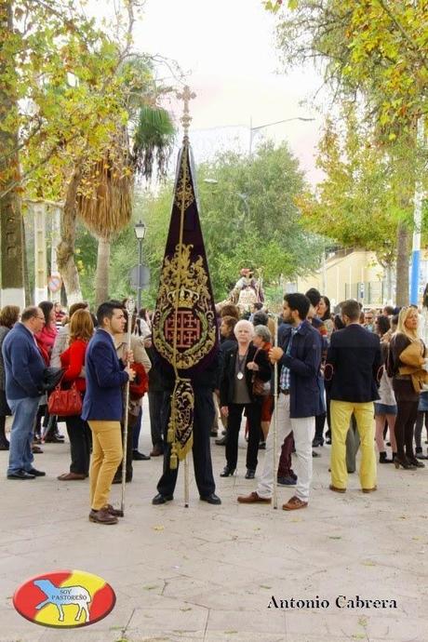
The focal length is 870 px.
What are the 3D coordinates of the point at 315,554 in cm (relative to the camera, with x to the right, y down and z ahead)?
(77, 177, 660)

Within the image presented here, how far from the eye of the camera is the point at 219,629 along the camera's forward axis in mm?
5008

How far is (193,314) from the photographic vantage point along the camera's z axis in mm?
8484

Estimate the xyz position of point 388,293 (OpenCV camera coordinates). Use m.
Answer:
(9.48, -1.49, 47.25)

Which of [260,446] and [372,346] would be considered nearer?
[372,346]

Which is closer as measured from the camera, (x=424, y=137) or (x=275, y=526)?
(x=275, y=526)

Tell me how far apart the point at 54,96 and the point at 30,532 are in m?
6.49

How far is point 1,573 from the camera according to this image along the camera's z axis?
6020mm

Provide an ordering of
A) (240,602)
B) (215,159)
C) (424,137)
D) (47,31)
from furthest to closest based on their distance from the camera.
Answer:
(215,159) > (424,137) > (47,31) > (240,602)

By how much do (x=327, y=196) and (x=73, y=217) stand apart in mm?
17502

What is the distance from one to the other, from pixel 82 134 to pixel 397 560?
8313 mm

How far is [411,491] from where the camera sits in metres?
9.06

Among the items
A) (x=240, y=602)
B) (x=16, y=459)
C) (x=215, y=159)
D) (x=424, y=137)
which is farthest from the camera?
(x=215, y=159)

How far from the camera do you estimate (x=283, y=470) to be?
929 cm

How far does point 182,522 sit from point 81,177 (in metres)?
14.1

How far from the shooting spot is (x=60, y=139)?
12.5 metres

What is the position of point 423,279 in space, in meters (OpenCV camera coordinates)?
(10.82, -2.13, 44.84)

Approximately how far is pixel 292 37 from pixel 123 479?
1402cm

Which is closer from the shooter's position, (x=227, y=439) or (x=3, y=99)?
(x=227, y=439)

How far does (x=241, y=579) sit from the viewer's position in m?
5.94

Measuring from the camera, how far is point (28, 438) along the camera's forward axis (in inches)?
372

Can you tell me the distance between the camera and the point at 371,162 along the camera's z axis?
2080cm

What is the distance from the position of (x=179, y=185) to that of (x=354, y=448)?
11.9 feet
